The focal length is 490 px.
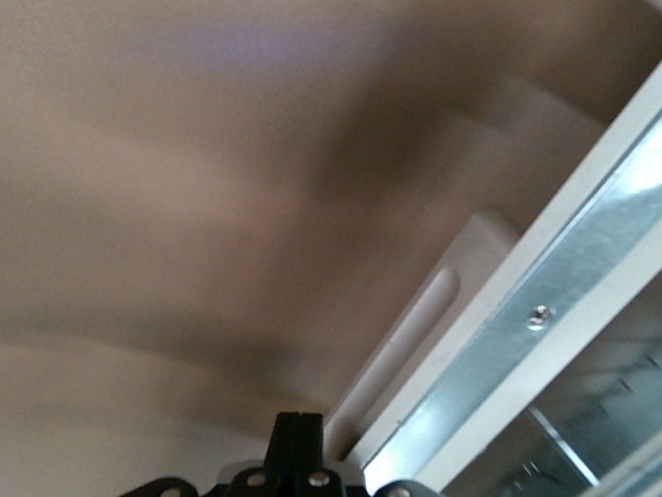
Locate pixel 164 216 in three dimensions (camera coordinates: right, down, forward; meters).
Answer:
(-0.052, -0.010, 0.153)

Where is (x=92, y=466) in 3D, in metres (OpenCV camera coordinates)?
(-0.105, 0.096, 0.211)

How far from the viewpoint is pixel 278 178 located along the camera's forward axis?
153 millimetres

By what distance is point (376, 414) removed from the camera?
5.88 inches

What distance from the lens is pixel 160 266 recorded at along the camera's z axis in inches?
6.41

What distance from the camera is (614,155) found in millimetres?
95

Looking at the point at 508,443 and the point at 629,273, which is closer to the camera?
the point at 629,273

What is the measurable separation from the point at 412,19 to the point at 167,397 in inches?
6.48

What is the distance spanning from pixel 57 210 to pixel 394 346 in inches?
4.34

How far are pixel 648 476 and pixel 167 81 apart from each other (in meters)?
0.248

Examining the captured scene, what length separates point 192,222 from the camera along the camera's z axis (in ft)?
0.512

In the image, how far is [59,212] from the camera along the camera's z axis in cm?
14.7

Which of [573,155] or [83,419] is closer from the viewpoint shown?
[573,155]

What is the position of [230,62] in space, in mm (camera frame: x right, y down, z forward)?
(-27, -50, 133)

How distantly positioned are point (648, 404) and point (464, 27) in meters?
0.180

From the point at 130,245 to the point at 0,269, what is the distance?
1.61 inches

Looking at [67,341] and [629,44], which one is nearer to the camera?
[629,44]

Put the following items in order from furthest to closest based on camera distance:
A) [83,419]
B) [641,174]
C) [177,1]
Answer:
[83,419] → [177,1] → [641,174]

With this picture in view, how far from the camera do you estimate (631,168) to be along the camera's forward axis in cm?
9.6

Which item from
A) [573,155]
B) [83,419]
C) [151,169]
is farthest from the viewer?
[83,419]

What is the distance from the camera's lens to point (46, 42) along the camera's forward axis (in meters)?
0.123

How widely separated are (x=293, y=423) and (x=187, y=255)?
0.065m

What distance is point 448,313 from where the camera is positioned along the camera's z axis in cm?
14.2
